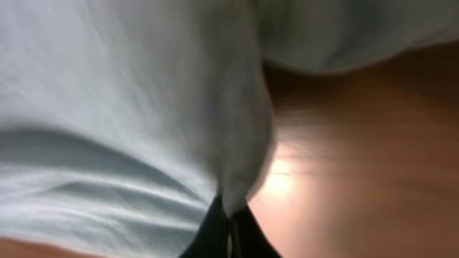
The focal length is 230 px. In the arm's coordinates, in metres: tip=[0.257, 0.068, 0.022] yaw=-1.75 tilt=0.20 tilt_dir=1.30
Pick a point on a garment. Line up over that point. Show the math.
Garment: pixel (118, 65)
Spot straight below the gripper: (241, 165)
Gap right in the image ≈ -0.062 m
Gap up in the image ≈ 0.053 m
Image right, in the arm's axes = (cos(yaw), sin(yaw)) = (cos(-1.75), sin(-1.75)) = (-0.178, -0.984)
Image up, in the arm's axes = (-sin(yaw), cos(yaw)) = (0.984, -0.178)
Move = gap right × image right + gap up × image up = -0.062 × (-0.178, -0.984) + 0.053 × (0.984, -0.178) = (0.063, 0.052) m
Goal = tip + move = (0.257, 0.068) + (0.063, 0.052) = (0.320, 0.120) m
Distance to move = √(0.063² + 0.052²) = 0.082 m
Lined up to begin with (within 0.02 m)? 0.082 ≥ 0.02, so no
